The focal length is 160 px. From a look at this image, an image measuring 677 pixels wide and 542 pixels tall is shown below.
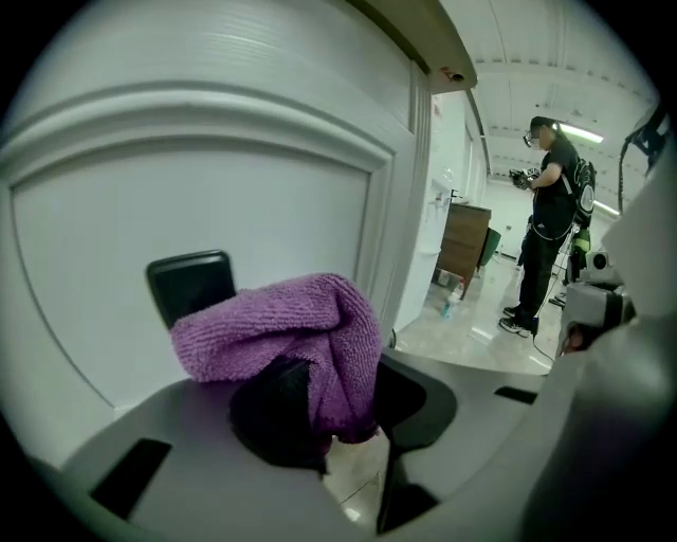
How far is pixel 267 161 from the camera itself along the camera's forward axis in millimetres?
61

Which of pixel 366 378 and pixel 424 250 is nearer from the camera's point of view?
pixel 366 378

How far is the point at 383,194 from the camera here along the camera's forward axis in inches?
4.43

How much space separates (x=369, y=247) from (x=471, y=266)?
1.433 m

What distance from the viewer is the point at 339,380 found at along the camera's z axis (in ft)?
0.221

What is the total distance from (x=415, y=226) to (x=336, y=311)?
15.2 centimetres

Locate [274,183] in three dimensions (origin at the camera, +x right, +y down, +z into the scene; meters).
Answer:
(-0.031, -0.041, 0.067)

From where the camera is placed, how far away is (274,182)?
67 millimetres

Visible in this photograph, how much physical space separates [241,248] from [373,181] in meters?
0.095

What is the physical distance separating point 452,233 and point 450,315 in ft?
2.264

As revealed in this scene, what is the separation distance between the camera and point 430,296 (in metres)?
1.202

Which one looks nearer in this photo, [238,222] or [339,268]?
[238,222]

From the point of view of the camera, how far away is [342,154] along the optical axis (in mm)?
80

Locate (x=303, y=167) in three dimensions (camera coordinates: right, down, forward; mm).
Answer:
(-19, -53, 73)

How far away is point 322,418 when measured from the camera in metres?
0.071

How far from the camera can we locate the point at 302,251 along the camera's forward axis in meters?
0.090

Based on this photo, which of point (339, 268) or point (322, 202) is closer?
point (322, 202)
